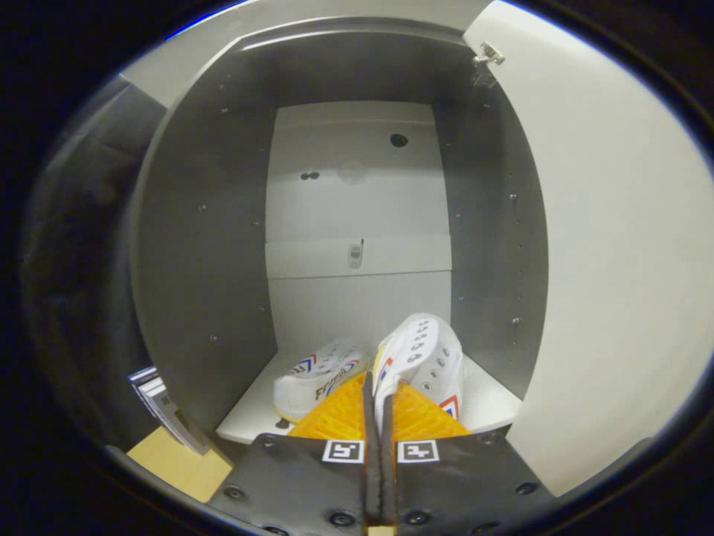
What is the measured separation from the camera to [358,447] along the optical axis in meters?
0.062

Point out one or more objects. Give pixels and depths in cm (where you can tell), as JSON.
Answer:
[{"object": "shoe cabinet", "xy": [212, 246], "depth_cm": 25.6}, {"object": "hinge", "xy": [490, 53]}]

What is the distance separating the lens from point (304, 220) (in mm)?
439

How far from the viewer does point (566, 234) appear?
143mm

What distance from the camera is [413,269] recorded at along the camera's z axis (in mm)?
444

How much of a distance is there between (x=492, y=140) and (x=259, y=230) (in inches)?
15.87

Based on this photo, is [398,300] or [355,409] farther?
[398,300]

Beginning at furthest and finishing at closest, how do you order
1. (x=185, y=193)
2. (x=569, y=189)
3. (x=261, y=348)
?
(x=261, y=348), (x=185, y=193), (x=569, y=189)

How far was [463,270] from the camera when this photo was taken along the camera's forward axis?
389 millimetres

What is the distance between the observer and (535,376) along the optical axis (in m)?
0.169

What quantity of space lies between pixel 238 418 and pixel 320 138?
556 mm

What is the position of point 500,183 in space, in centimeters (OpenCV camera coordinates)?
(17.3, -12.3, 24.6)

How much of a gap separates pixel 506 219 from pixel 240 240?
1.187ft

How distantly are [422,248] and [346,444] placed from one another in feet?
1.366

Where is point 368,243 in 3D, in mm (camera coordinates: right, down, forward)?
(20, -51, 442)

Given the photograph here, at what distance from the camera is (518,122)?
0.562ft

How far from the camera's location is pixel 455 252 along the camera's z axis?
42.0 cm
